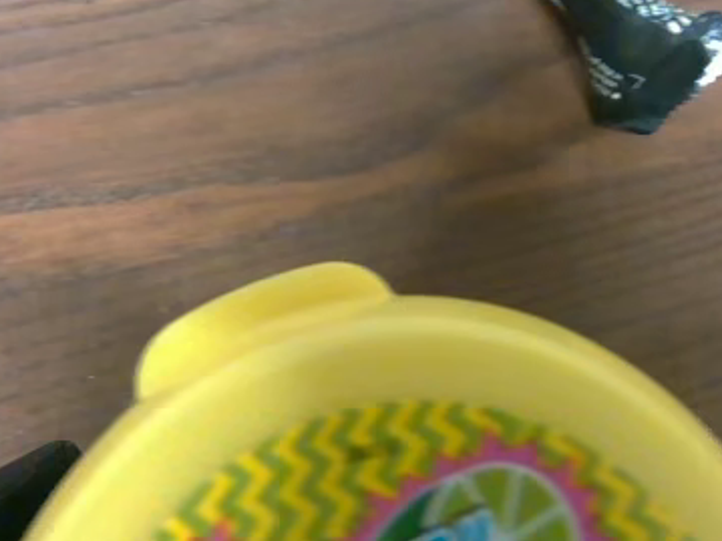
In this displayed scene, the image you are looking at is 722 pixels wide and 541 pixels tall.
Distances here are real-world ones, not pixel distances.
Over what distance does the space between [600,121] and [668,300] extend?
0.155 feet

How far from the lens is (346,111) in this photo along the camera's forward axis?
162 mm

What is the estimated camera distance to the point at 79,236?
150 millimetres

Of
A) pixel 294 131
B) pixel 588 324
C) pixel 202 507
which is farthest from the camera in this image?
pixel 294 131

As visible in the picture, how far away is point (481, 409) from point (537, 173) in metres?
0.095

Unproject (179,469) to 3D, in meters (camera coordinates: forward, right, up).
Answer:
(0.069, -0.018, -0.020)

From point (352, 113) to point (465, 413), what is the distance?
0.350 ft

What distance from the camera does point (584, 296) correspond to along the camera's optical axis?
0.459 ft

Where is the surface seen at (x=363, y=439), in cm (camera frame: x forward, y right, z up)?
(6.9, 0.0, -1.8)

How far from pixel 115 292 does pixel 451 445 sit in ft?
0.322

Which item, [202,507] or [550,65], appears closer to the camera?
[202,507]

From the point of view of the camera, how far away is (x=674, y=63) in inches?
5.30

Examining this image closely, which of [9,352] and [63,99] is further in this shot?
[63,99]

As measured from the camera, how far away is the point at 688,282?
0.461 ft

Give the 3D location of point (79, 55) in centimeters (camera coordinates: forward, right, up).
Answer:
(17.1, -7.2, 5.5)

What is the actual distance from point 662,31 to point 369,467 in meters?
0.115

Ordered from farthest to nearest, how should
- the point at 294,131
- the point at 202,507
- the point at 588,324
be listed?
1. the point at 294,131
2. the point at 588,324
3. the point at 202,507

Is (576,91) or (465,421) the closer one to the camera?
(465,421)

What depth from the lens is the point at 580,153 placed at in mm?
155

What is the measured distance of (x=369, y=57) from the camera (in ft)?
0.552

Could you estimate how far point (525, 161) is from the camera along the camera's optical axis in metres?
0.154

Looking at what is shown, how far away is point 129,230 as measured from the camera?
15.0 centimetres

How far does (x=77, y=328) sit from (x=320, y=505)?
92 millimetres
